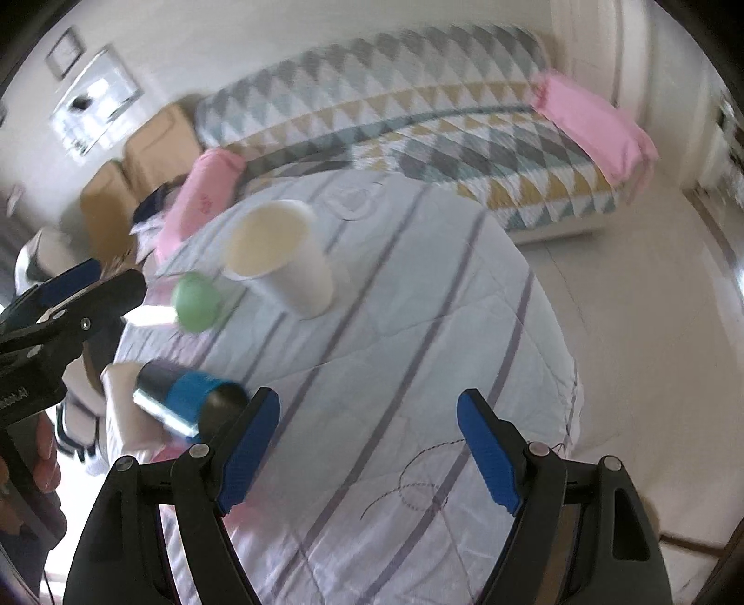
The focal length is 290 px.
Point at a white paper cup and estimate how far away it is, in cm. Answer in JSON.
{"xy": [293, 257], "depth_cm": 17.2}
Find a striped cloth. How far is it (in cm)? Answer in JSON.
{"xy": [368, 503], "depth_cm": 16.7}
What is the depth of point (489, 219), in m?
0.253
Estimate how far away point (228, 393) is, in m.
0.197
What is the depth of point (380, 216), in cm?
27.9
